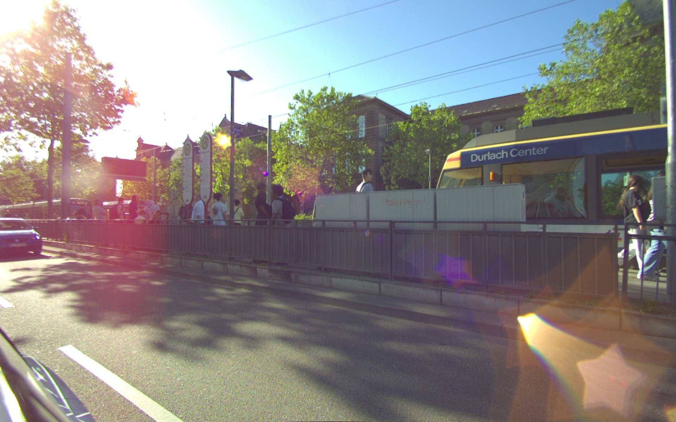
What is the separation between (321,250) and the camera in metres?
6.47

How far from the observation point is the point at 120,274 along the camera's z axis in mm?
8936

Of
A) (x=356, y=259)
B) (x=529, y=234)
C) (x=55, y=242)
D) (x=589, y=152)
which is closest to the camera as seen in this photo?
(x=529, y=234)

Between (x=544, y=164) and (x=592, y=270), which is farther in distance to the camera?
(x=544, y=164)

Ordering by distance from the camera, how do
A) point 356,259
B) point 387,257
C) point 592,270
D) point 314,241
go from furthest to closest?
point 314,241, point 356,259, point 387,257, point 592,270

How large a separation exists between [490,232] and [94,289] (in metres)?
7.46

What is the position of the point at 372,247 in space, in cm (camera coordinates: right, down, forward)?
(65, 60, 579)

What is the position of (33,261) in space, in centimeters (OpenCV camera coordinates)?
(-1031, 172, 1211)

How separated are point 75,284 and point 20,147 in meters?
20.5

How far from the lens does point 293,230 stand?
6929 millimetres

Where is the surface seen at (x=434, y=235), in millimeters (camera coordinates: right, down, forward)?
(1495, 368, 5153)

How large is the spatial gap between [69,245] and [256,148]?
39.5m

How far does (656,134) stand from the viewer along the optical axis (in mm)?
6479

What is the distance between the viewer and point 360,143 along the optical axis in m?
45.6

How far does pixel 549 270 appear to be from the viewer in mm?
4257

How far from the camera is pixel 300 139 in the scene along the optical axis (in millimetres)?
36932

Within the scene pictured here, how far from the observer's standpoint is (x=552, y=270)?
13.9 feet

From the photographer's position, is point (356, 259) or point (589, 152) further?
point (589, 152)

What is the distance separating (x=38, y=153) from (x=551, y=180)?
2582 cm

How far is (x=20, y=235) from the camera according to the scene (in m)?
13.8

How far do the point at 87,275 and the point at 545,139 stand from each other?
37.2ft

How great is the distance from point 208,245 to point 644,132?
9.42 m

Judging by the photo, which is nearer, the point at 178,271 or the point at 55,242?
the point at 178,271
